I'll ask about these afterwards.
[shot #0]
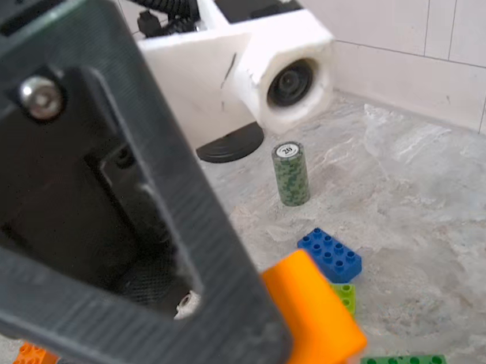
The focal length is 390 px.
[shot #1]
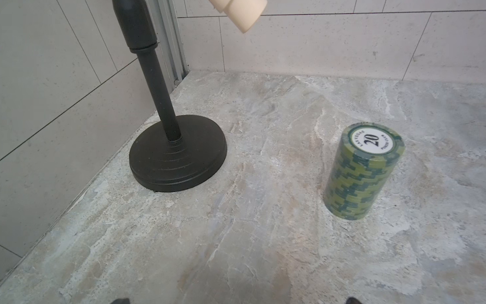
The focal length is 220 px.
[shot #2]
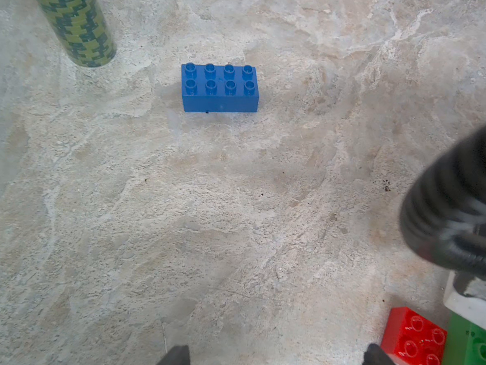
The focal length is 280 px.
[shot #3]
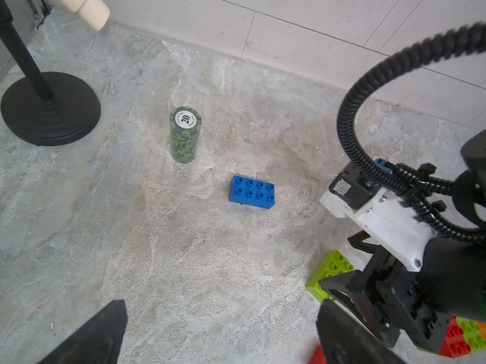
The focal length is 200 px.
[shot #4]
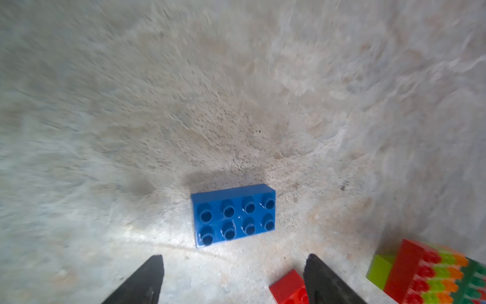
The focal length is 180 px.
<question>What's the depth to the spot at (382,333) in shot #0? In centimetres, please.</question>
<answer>34.5 cm</answer>
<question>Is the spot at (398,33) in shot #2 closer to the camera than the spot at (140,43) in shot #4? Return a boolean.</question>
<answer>False</answer>
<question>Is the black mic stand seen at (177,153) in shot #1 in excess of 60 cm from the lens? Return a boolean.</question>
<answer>False</answer>
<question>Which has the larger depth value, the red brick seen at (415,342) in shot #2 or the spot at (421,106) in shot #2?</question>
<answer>The spot at (421,106) in shot #2</answer>
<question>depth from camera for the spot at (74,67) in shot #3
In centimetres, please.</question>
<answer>30.9 cm</answer>
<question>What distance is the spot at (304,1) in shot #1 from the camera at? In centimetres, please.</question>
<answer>35.6 cm</answer>
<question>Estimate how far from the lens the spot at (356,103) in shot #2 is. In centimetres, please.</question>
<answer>26.1 cm</answer>
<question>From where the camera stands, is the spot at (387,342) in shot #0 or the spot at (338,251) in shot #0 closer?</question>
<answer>The spot at (387,342) in shot #0</answer>
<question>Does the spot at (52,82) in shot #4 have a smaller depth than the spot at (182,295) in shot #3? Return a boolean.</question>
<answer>True</answer>
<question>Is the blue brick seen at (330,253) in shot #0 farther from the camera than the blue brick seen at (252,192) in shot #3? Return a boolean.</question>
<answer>True</answer>
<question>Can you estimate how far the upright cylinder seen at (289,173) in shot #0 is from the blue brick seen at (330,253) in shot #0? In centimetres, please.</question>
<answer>12.3 cm</answer>
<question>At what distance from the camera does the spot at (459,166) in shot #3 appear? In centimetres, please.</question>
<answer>49.7 cm</answer>
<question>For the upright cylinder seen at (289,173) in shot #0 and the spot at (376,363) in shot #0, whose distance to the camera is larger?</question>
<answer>The upright cylinder seen at (289,173) in shot #0</answer>
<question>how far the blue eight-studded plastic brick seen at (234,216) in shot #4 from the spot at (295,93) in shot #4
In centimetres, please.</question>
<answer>9.9 cm</answer>
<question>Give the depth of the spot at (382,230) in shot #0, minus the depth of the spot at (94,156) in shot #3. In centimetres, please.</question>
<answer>18.0 cm</answer>
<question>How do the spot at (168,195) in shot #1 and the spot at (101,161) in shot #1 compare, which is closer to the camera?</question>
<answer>The spot at (168,195) in shot #1</answer>
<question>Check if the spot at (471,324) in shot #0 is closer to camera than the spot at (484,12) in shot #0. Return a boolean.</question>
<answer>True</answer>
